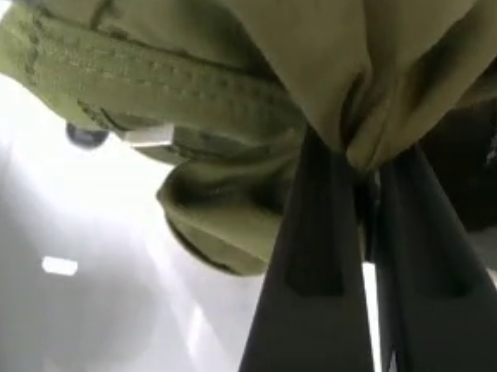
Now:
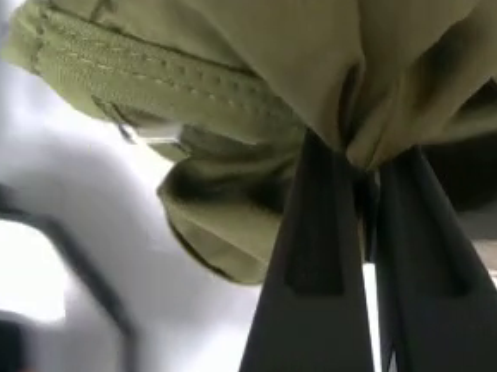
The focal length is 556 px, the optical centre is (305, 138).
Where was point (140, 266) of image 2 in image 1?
[18, 298]
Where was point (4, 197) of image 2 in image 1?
out of view
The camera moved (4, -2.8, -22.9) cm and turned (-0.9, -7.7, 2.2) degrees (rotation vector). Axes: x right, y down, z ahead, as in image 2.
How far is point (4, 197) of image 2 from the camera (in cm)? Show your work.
Match in image 1: out of view, so can't triangulate
Depth by eye: about 75.9 cm
